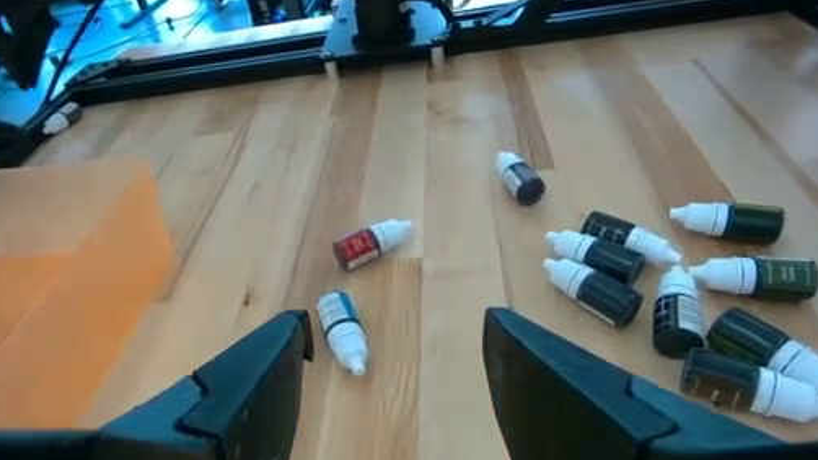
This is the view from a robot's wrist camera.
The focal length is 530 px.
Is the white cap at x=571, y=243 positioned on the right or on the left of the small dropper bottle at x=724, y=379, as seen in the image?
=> left
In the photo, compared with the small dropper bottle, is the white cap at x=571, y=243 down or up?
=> up
